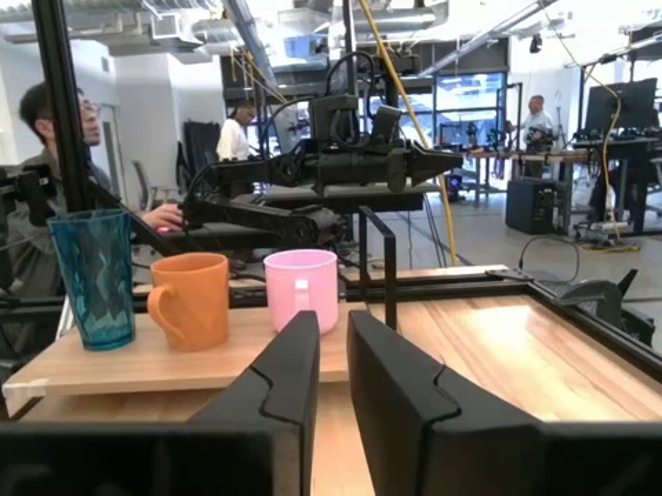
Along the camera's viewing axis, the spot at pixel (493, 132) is 5.40 meters out.
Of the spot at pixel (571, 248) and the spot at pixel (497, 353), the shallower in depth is the spot at pixel (497, 353).
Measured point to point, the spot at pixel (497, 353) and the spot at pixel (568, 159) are 4.14 meters apart.
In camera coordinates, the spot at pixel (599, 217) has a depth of 4.13 meters.
